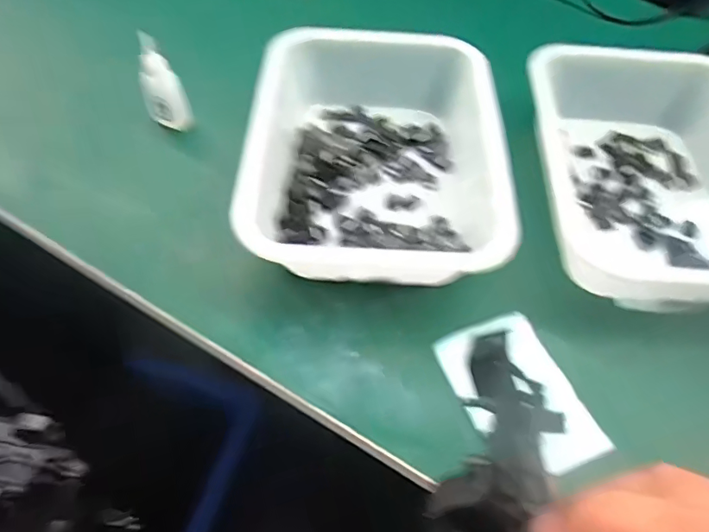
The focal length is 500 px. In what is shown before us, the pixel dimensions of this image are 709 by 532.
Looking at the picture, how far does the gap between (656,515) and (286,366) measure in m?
0.23

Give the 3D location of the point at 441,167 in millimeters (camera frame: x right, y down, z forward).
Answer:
(77, -87, 438)

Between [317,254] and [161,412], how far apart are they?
1.222ft

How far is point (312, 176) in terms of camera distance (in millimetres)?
417

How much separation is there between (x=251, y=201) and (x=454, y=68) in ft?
0.77

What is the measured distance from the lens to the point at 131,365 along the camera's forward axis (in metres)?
0.57

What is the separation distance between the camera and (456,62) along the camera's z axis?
441 millimetres

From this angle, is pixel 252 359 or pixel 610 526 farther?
pixel 252 359

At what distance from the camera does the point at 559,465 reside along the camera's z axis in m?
0.32

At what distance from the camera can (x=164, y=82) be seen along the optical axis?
0.43 metres

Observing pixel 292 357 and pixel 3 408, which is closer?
pixel 292 357

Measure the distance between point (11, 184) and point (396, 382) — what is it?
0.35m

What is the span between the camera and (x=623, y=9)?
63.2 centimetres

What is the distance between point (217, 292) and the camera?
364 millimetres

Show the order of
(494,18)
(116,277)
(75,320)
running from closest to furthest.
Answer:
1. (116,277)
2. (75,320)
3. (494,18)

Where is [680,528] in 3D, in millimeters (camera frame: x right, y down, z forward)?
(88, 71, 135)

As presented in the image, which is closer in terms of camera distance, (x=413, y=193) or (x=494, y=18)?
(x=413, y=193)

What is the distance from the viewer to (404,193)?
16.47 inches

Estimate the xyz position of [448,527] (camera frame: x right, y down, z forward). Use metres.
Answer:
(0.030, 0.084, 0.161)

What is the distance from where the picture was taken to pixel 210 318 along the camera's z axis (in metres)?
0.35

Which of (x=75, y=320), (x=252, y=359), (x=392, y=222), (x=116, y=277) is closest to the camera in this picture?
(x=252, y=359)

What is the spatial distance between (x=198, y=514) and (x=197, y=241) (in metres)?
0.35

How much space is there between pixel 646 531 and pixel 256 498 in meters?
0.59
